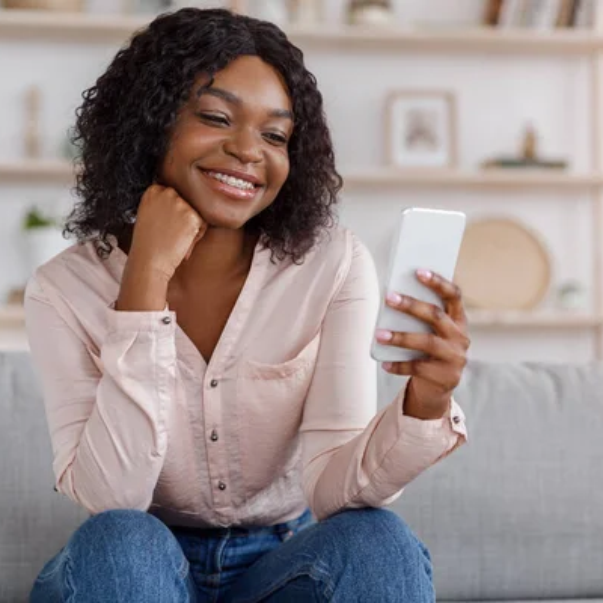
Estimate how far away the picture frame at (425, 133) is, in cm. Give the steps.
Endpoints: (421, 89), (421, 168)
Physical size ≈ 25.7 cm
Apparent size = 168 - 89 = 79 px
Focal length ≈ 1180 px
Depth = focal length × physical size / apparent size = 1180 × 25.7 / 79 = 383.9 cm
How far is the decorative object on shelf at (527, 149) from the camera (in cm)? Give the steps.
Endpoints: (481, 163), (568, 164)
Physical size ≈ 27.6 cm
Apparent size = √((568 - 481)² + (164 - 163)²) = 87 px
Depth = focal length × physical size / apparent size = 1180 × 27.6 / 87 = 374.3 cm
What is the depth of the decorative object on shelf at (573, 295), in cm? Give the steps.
Endpoints: (555, 297), (587, 297)
Physical size ≈ 10.3 cm
Apparent size = 587 - 555 = 32 px
Depth = focal length × physical size / apparent size = 1180 × 10.3 / 32 = 379.8 cm
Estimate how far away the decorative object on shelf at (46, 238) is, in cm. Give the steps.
Endpoints: (27, 208), (59, 253)
Physical size ≈ 16.5 cm
Apparent size = √((59 - 27)² + (253 - 208)²) = 55 px
Depth = focal length × physical size / apparent size = 1180 × 16.5 / 55 = 354.0 cm
